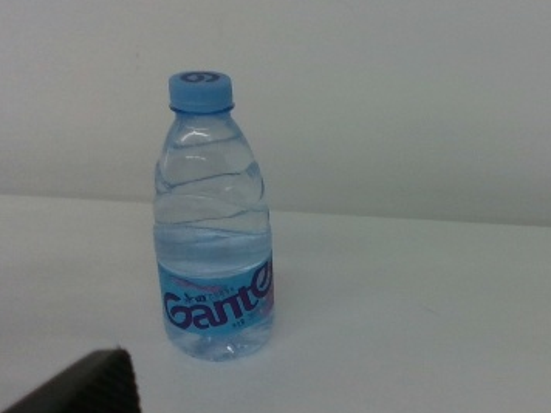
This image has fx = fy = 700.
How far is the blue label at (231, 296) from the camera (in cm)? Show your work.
True size ≈ 6.4 cm
Edge pixels: (162, 300), (272, 295)
Apparent size = √((272 − 162)² + (300 − 295)²) = 110 px
Depth = focal length × true size / apparent size = 700 × 6.4 / 110 = 40.7 cm
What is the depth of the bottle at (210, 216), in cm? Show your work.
True size ≈ 17.0 cm
Edge pixels: (197, 71), (223, 359)
Apparent size = √((223 − 197)² + (359 − 71)²) = 289 px
Depth = focal length × true size / apparent size = 700 × 17.0 / 289 = 41.2 cm
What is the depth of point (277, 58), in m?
0.600
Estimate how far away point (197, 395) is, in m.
0.396
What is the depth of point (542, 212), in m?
0.656
